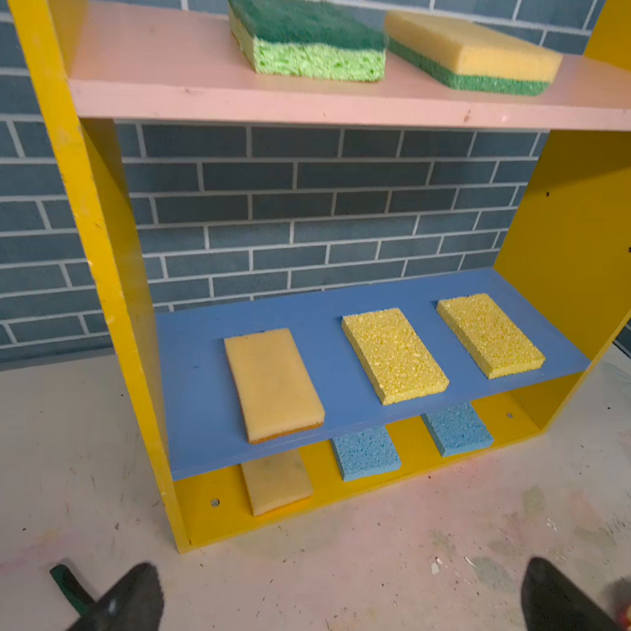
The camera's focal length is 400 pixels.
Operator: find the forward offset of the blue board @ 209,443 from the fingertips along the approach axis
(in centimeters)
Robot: 22.4cm
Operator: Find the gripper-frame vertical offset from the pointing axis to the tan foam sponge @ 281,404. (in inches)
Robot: down by 5.0in
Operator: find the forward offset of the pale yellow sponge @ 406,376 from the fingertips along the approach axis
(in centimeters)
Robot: 30.2cm
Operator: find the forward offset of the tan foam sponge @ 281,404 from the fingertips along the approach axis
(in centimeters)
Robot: 24.9cm
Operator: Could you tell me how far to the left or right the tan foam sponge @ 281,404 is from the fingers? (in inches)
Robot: left by 1.8in
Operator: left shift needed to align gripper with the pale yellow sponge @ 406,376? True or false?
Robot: false
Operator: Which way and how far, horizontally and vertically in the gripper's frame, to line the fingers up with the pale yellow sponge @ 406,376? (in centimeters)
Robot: right by 7.8cm / down by 13.2cm
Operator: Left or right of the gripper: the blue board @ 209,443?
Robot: left
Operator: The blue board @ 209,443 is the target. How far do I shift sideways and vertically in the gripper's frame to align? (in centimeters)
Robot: left by 10.9cm / down by 14.8cm
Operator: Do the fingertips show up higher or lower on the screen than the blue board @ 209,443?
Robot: lower
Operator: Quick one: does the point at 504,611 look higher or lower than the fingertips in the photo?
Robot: lower
